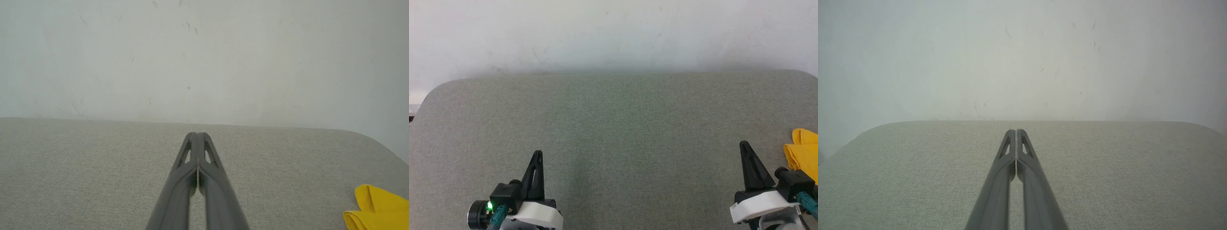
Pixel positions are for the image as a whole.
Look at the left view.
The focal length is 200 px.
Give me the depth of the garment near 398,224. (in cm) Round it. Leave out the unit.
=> 20
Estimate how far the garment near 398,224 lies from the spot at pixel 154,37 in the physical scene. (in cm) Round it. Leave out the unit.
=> 57
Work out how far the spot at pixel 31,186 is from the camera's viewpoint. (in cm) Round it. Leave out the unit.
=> 25
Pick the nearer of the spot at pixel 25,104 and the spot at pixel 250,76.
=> spot at pixel 250,76
